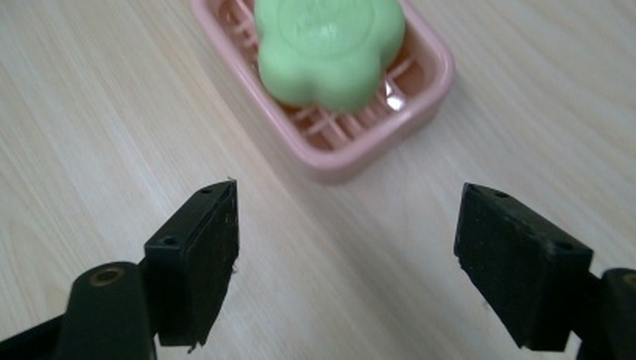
What depth does the camera see the spot at column 181, row 120 at?
Answer: 18.8 cm
Are the camera and the spot at column 611, row 78 separated by more than 10 cm? (Y/N)
Answer: Y
How much farther off is the spot at column 574, row 156 than the spot at column 510, row 290?
Answer: 9.3 cm
Which one is closer to the lens, the spot at column 627, row 86 or the spot at column 267, row 103, in this image?
Answer: The spot at column 267, row 103
What's the 3D distance the spot at column 267, row 103 to the spot at column 574, row 156?
Answer: 15.4 cm
What's the as-the-crow-flies distance from the spot at column 510, row 290 to the spot at column 591, row 147?
Answer: 13.8 cm
